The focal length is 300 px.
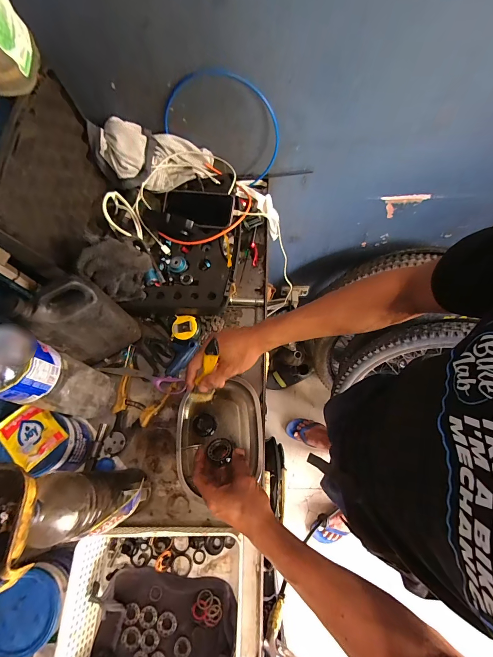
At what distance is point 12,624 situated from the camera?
0.401 meters

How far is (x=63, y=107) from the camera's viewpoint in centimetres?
61.1

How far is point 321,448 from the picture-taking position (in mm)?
1237

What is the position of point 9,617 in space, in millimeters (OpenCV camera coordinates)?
(-316, 391, 404)

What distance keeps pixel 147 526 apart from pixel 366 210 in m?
0.930

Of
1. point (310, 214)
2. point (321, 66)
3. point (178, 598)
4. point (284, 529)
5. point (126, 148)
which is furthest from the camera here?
point (310, 214)

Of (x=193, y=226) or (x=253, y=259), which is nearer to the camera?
(x=193, y=226)

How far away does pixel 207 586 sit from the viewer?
1.499 ft

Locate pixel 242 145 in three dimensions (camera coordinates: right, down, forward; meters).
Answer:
(-0.004, -0.424, 0.739)

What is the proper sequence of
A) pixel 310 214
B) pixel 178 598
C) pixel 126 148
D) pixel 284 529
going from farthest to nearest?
pixel 310 214, pixel 126 148, pixel 178 598, pixel 284 529

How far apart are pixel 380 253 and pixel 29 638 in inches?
46.46

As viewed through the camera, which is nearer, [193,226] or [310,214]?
[193,226]

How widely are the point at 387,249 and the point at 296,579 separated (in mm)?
967

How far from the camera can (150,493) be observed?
1.743 ft

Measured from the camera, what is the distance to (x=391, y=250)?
1.007 metres

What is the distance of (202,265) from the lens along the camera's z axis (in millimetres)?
642

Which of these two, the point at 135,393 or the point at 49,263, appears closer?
the point at 49,263

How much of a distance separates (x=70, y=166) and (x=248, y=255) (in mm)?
376

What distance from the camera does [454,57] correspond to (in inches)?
19.81

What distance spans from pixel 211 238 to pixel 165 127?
0.892ft

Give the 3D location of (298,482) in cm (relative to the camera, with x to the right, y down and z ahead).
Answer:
(23.1, 67.1, 124.0)

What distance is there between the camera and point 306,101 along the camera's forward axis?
651 millimetres

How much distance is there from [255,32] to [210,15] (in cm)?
9.5
